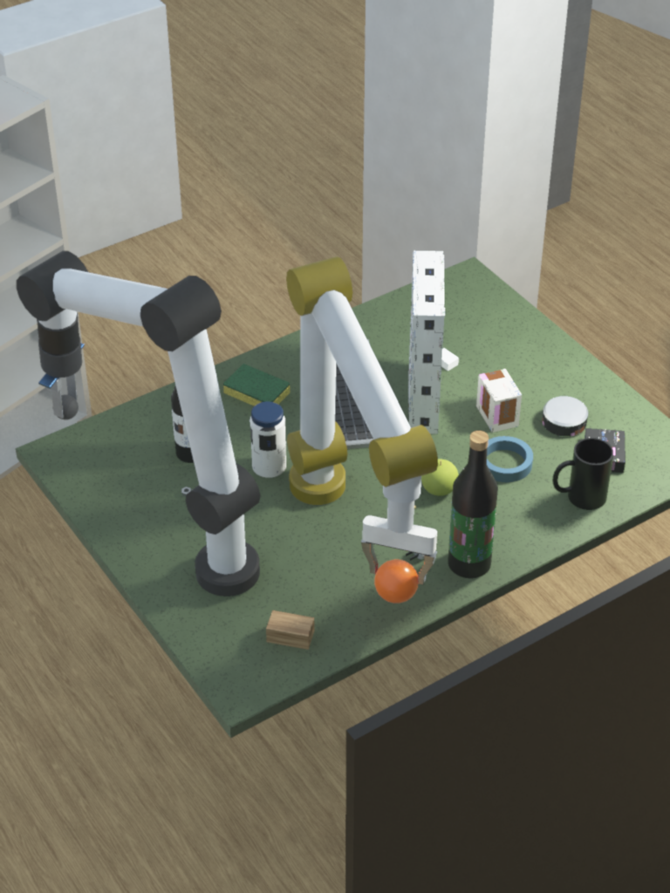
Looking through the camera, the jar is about 3.1 m away.
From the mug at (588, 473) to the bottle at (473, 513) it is 0.3 m.
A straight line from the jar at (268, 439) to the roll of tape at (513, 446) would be 0.5 m long.
